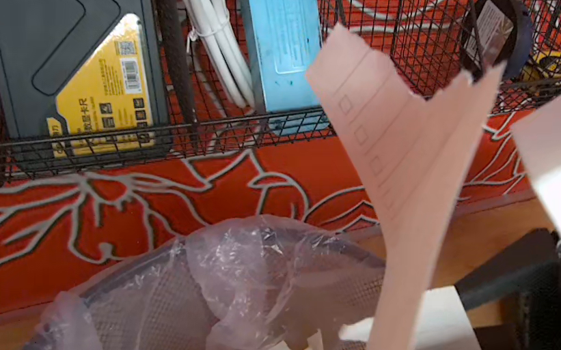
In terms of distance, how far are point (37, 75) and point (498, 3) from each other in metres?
0.38

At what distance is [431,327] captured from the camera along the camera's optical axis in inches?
7.21

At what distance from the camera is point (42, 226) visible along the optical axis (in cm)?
53.2

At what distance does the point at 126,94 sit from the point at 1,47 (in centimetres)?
6.6

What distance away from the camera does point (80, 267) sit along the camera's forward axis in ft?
1.90

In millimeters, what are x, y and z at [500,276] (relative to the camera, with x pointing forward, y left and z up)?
(170, -88, -38)

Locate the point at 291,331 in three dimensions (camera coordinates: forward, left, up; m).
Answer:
(0.300, -0.010, -0.095)

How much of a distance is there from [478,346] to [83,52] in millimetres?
271

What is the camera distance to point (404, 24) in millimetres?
487

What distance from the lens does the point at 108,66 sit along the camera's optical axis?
30.7 centimetres

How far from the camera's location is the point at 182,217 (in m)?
0.58

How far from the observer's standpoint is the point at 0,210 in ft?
1.67

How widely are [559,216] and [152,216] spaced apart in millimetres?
511

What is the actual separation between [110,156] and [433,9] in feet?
1.18

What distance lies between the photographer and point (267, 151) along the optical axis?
55.3 cm

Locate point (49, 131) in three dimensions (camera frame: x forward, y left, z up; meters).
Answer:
(0.309, 0.134, 0.024)

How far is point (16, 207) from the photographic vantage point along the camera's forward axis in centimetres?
51.1
